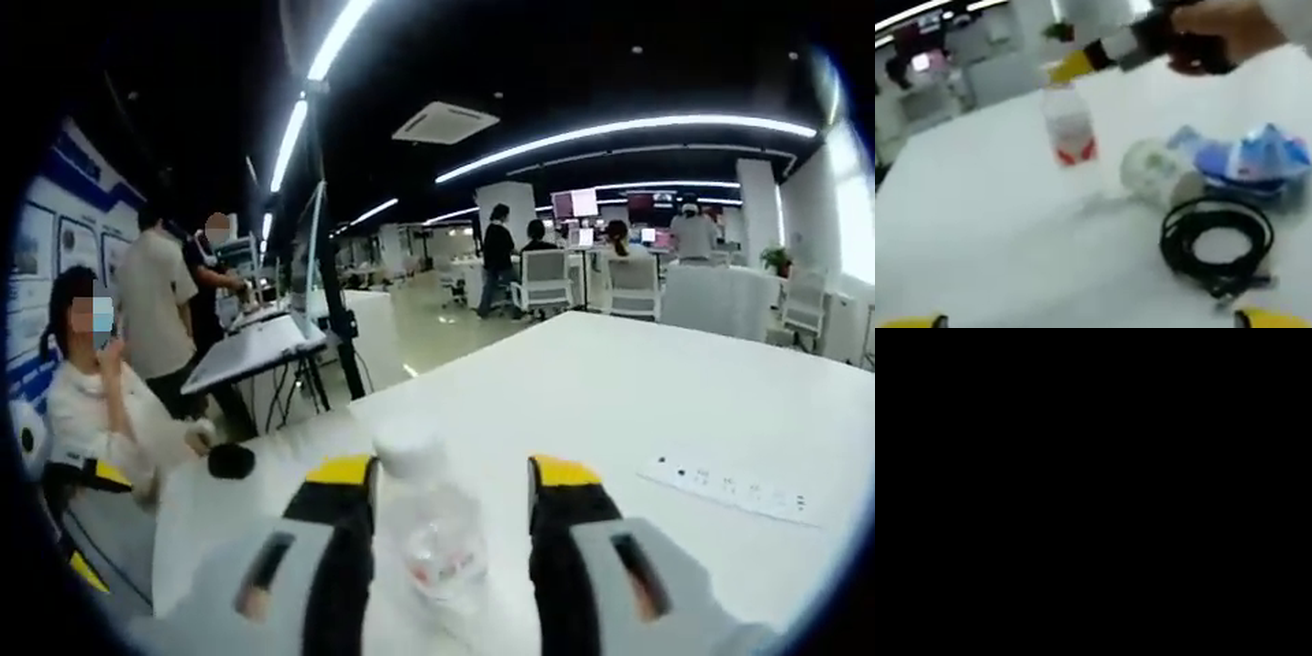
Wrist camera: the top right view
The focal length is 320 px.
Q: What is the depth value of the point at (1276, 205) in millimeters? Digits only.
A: 319
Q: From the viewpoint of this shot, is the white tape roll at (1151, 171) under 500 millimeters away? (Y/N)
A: Y
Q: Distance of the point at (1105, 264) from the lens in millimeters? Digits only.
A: 302
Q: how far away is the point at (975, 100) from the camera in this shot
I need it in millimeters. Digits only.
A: 1433
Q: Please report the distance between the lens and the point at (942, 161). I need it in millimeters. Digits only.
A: 695
